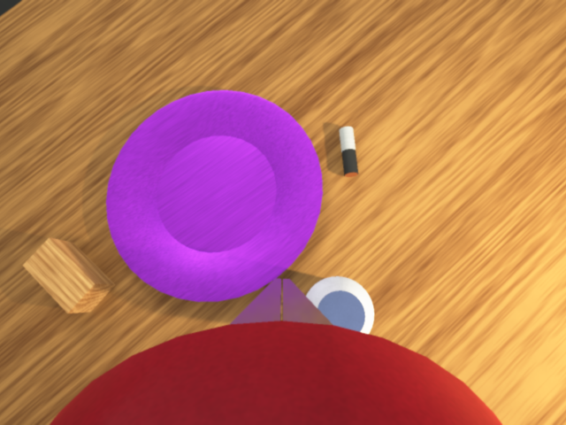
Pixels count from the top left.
[request] Are my fingertips within 39 mm of the bottle located at (343, 303)? Answer yes or no.
[reply] no
[request] how far is the plate located at (214, 196) off the gripper centerline, left or right, in mm?
[reply] left: 71
[request] What left/right and up/down correction puts the battery located at (348, 151) dead ahead of the jaws, in mm?
[reply] right: 66, then up: 49
[request] Which way is point (155, 135) from the hand, and how far along each of the hand's axes, in mm?
[reply] left: 136, then up: 66, then forward: 239
[request] How should I move — left/right, up/down — so the gripper aims at point (35, 109), in mm?
[reply] left: 287, then up: 94
[request] What depth does the camera see the block located at (68, 275) at, in mm?
[reply] 316
[request] If we only count the gripper's forward direction, how far is the plate located at (214, 196) from the fingertips, in mm?
[reply] 211
[request] Would lining up on the block located at (68, 275) mean heading right? Answer yes or no.
[reply] no
